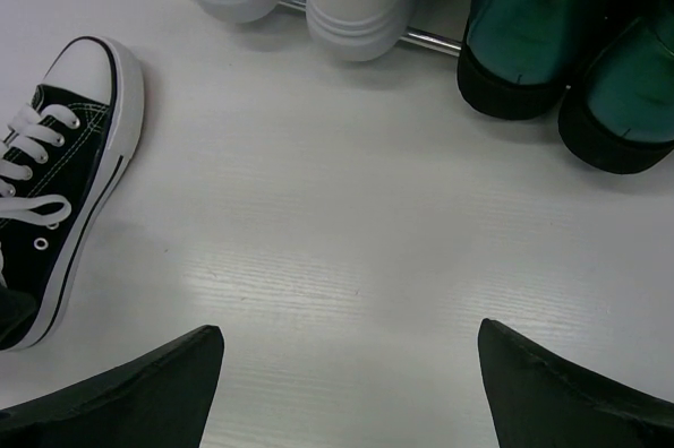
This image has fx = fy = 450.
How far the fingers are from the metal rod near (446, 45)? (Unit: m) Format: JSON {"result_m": 0.259}
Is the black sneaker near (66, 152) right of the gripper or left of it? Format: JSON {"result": "left"}
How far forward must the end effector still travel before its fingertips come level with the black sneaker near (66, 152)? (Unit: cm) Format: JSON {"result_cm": 20.5}
